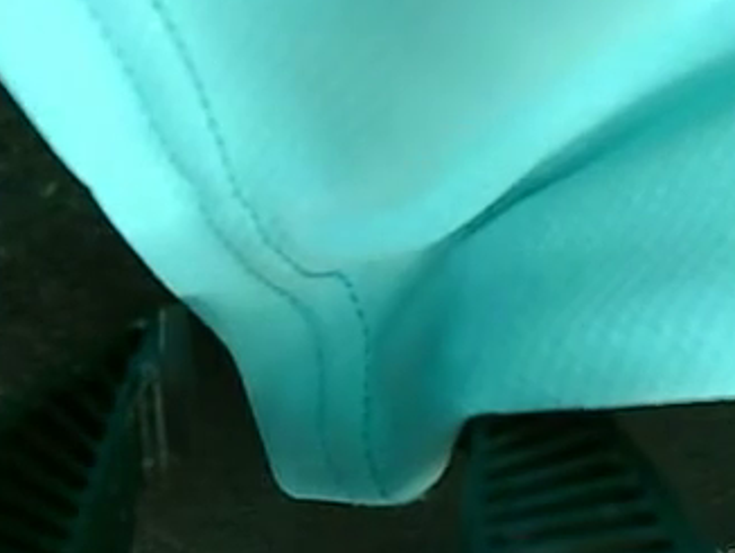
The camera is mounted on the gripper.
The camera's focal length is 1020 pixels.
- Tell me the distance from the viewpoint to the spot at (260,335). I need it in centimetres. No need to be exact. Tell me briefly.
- The spot at (260,335) is at a depth of 13 cm.
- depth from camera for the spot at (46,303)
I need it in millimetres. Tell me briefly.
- Seen from the camera, the spot at (46,303) lies at a depth of 123 mm.
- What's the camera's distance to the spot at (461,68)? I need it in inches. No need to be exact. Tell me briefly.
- The spot at (461,68) has a depth from the camera of 4 in.
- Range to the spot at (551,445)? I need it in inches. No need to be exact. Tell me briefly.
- The z-distance from the camera to the spot at (551,445) is 4 in.
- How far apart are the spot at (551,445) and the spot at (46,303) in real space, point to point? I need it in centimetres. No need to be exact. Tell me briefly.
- The distance separating the spot at (551,445) and the spot at (46,303) is roughly 6 cm.
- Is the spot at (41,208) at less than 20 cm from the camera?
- Yes
